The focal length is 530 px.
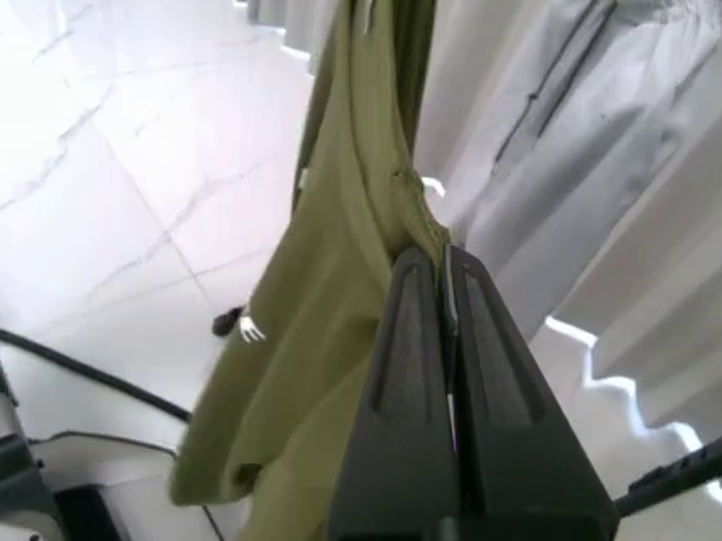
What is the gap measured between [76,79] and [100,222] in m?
0.57

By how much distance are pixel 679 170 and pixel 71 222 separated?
1.35 meters

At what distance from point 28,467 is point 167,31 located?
1.70m

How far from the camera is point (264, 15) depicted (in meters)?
1.98

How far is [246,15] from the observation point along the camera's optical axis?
2040 mm

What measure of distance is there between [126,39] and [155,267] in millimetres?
963

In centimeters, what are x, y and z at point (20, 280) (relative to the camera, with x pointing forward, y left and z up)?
(112.9, 70.9, -2.0)

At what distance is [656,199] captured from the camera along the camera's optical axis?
3.571 ft

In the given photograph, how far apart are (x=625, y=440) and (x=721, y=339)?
0.33m

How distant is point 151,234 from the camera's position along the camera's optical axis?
50.91 inches

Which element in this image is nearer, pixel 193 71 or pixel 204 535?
pixel 204 535

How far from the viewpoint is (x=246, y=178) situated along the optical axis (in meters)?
1.49

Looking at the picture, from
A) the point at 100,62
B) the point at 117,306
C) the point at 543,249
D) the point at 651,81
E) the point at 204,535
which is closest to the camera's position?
the point at 651,81

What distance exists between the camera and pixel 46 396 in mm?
998

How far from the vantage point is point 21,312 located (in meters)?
1.09

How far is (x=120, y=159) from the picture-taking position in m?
1.42

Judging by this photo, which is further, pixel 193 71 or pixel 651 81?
pixel 193 71

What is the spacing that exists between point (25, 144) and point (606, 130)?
4.752 ft

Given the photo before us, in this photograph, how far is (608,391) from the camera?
1299mm

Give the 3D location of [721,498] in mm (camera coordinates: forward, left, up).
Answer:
(1188, -865, -547)

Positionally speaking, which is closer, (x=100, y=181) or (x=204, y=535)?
(x=204, y=535)

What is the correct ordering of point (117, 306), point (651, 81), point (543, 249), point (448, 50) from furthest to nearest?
point (448, 50) → point (117, 306) → point (543, 249) → point (651, 81)

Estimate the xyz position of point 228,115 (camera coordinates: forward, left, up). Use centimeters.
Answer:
(164.1, 40.4, 48.0)
